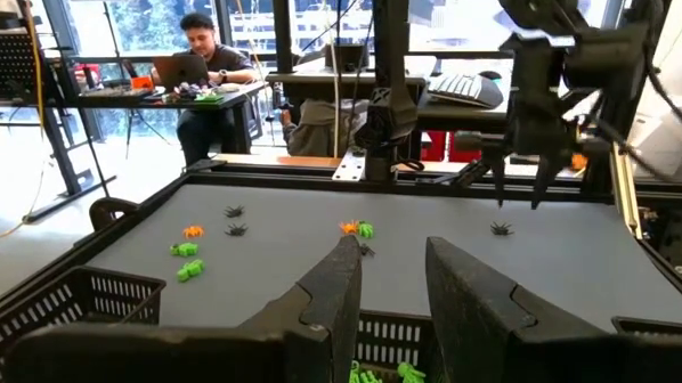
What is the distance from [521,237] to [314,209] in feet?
1.040

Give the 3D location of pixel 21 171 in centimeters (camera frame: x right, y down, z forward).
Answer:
(-268.0, -16.8, 311.6)

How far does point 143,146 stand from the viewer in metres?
3.630

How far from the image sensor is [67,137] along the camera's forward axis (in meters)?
2.670

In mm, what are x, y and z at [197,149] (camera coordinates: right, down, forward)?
(-968, -283, 2514)

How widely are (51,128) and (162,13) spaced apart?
1.359m

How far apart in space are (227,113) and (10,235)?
1.495m

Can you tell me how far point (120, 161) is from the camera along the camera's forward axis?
129.50 inches

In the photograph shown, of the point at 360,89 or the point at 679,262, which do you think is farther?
the point at 360,89

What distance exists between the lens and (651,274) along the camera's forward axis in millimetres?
439

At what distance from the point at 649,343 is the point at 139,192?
3.053 metres

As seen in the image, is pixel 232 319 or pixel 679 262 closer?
pixel 232 319

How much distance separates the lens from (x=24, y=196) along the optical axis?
2716 millimetres

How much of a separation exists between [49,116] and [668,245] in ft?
9.971

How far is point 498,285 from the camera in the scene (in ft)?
0.236

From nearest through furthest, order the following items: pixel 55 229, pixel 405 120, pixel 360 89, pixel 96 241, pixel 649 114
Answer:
1. pixel 96 241
2. pixel 405 120
3. pixel 360 89
4. pixel 55 229
5. pixel 649 114

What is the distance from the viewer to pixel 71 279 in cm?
38.0

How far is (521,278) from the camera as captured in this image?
0.438m

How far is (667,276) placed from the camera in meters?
0.434

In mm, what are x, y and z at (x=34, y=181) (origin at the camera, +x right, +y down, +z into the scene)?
(-2432, -78, 2951)

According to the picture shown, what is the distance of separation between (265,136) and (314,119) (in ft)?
6.124

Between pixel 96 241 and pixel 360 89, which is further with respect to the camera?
pixel 360 89

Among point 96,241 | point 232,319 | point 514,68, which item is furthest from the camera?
point 96,241
